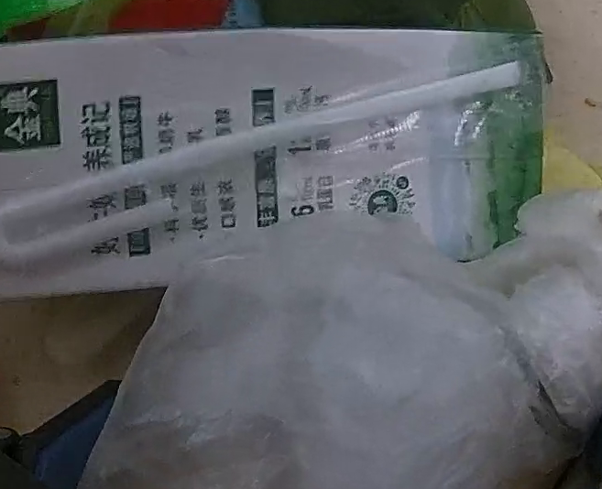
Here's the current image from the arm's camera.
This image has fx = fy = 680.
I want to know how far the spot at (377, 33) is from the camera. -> ~130 mm
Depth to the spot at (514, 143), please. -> ~132 mm
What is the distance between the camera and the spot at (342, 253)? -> ~124 mm
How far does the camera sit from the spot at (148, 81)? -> ~128 mm
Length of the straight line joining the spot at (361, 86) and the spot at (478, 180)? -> ~30 mm
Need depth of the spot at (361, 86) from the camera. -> ~129 mm
